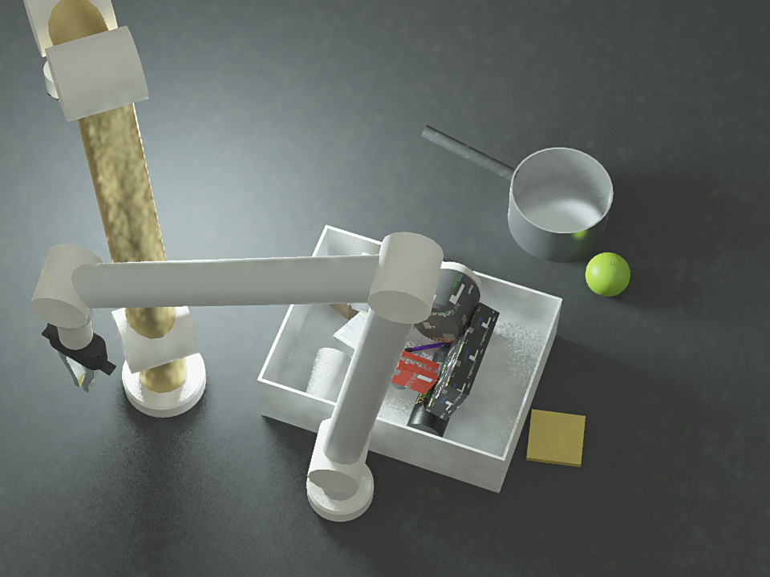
In three-dimensional space, how far apart are the tile located at (556, 437) and the surface at (426, 133)? Approximately 0.56 metres.
Using depth, how far is the box located at (415, 373) from the surface at (11, 562)? Approximately 0.68 metres.
Based on this photo, what's the distance between the surface at (456, 415) and the pot located at (548, 198)? Approximately 0.44 metres.
How far is the pot located at (548, 198) from where the picture was taken? Approximately 3.22 metres.
What is the true 3D distance from the surface at (631, 134) to the surface at (350, 272)? Approximately 1.10 metres.
Estimate how far from the lens the box located at (415, 373) is. Approximately 2.93 metres.
Camera distance of the tile located at (556, 437)? Approximately 2.99 metres.
Can you tell how far the surface at (374, 448) is from the camera? Approximately 2.97 metres.
